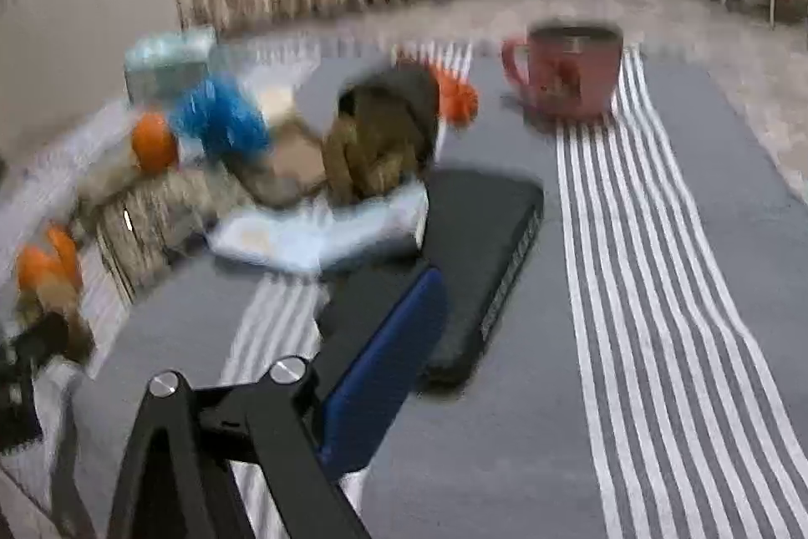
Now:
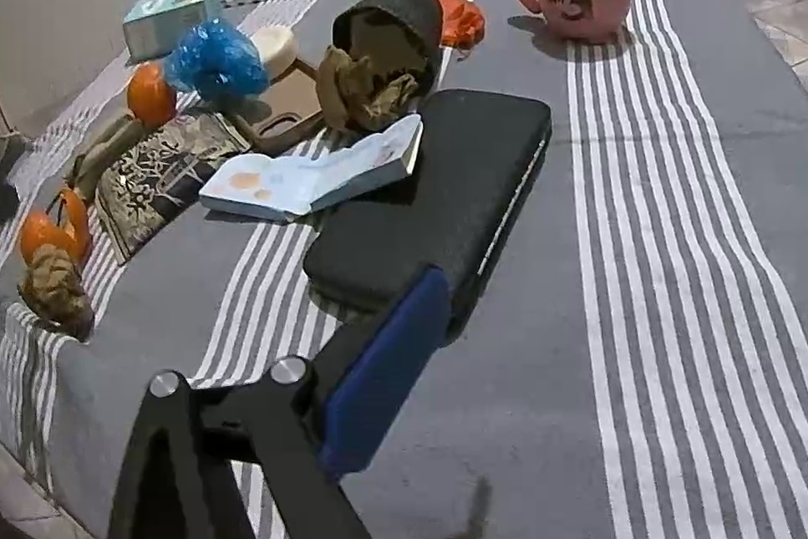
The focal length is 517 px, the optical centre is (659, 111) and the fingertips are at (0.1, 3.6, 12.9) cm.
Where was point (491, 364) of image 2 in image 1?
[495, 416]
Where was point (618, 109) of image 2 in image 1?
[605, 188]
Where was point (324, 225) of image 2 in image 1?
[335, 291]
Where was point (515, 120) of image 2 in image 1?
[511, 197]
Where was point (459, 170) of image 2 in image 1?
[459, 240]
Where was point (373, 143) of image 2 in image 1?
[379, 212]
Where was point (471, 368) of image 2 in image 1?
[476, 419]
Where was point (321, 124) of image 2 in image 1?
[323, 185]
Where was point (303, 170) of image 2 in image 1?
[311, 236]
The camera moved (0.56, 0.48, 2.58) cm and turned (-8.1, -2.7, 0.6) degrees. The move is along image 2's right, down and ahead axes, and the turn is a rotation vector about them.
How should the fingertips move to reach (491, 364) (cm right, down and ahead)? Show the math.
Match in image 1: (495, 416)
Lens distortion: too large to triangulate
Depth by eye ≈ 16.7 cm
Right of the camera ≈ -6.2 cm
Down from the camera ≈ 9.4 cm
Offset = (right, down, depth) - fingertips = (-6.2, 9.4, 16.7) - (0.1, 3.6, 12.9) = (-6.3, 5.8, 3.8) cm
If I closed now, would that point be between the fingertips? no
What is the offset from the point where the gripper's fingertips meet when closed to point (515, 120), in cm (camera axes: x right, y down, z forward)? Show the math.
Match in image 1: (511, 197)
Lens distortion: too large to triangulate
Depth by eye ≈ 26.7 cm
Right of the camera ≈ -7.6 cm
Down from the camera ≈ 0.5 cm
Offset = (right, down, depth) - fingertips = (-7.6, 0.5, 26.7) - (0.1, 3.6, 12.9) = (-7.7, -3.1, 13.8) cm
If I closed now, would that point be between the fingertips? no
